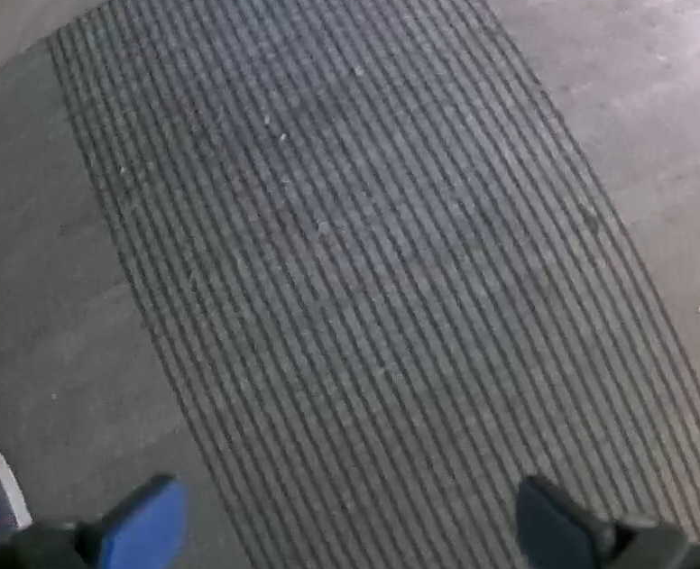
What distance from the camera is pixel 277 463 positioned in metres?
0.413

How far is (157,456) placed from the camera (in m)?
0.421

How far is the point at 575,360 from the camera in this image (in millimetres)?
404

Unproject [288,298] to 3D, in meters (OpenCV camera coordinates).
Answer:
(-0.040, 0.009, 0.430)

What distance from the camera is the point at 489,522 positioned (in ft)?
1.287

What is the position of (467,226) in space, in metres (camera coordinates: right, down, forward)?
(0.076, -0.038, 0.426)

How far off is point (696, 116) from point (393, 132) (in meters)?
0.219

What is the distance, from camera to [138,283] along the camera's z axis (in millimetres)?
442

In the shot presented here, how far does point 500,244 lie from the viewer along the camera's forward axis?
422mm

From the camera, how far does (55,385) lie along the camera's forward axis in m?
0.436

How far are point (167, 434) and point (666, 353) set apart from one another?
333 mm

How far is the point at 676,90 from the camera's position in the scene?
426 millimetres

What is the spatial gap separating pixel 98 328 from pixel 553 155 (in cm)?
33.1

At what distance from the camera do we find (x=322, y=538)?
401 mm

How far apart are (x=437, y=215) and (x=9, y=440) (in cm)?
34.4

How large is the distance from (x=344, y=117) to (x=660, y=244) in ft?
0.755

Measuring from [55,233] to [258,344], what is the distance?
6.99 inches

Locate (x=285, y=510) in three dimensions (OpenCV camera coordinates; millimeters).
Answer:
(-42, 144, 407)
